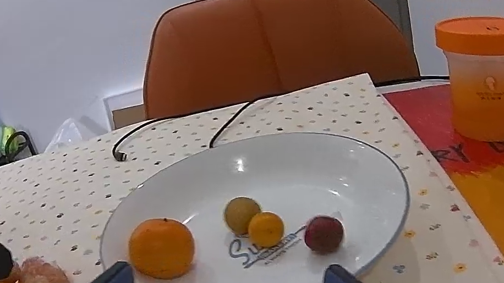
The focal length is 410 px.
the small orange @ x=160, y=244 physical width: 1.7 inches
3D distance between the orange cup @ x=485, y=50 and the white plate @ x=298, y=177: 7.7 inches
